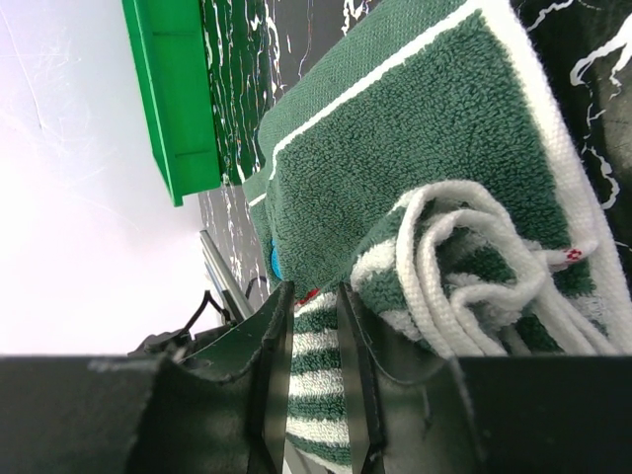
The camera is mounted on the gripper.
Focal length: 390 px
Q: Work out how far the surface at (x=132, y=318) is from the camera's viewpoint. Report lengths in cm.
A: Roughly 78.9 centimeters from the viewpoint.
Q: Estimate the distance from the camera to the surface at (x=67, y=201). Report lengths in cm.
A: 65.2 centimeters from the camera.
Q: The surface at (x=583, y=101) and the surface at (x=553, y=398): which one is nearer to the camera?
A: That's the surface at (x=553, y=398).
